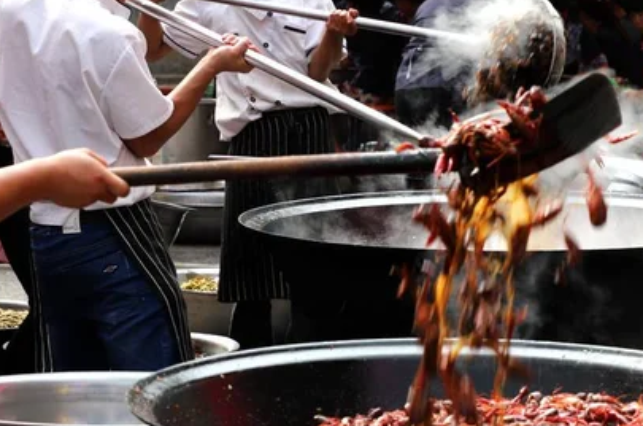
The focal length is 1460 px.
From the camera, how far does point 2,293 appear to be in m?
8.72

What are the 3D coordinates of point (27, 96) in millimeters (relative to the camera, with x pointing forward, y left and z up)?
(4217, 851, 338)

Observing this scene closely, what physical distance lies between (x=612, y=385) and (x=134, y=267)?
1418 mm

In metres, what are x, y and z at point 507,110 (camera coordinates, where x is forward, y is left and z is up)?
(3.11, -0.40, 0.22)

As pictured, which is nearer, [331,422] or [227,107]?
[331,422]

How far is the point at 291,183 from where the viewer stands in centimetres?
656

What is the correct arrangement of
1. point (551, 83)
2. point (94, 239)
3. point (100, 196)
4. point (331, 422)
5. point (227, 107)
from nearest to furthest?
1. point (100, 196)
2. point (331, 422)
3. point (94, 239)
4. point (551, 83)
5. point (227, 107)

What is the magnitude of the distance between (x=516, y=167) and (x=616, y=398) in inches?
32.3

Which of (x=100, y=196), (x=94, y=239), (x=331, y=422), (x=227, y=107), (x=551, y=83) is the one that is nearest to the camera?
(x=100, y=196)

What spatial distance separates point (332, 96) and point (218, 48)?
1.82 ft

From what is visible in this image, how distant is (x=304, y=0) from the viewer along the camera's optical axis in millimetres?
6057

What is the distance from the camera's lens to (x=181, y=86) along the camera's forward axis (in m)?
4.35

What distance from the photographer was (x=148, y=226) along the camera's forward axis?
4.31 meters

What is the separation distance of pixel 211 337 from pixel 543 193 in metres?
1.69

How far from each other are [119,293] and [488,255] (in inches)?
43.0

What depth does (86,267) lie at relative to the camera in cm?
424

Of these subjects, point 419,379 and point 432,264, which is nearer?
point 419,379

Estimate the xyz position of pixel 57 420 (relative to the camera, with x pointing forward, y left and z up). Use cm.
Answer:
(402, 72, -57)

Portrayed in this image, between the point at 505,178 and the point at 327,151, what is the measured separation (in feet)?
9.87

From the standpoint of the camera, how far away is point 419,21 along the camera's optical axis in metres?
8.68

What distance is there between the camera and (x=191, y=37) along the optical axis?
572cm

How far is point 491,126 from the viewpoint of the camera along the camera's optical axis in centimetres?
314

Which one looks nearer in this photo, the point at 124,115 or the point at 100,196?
the point at 100,196
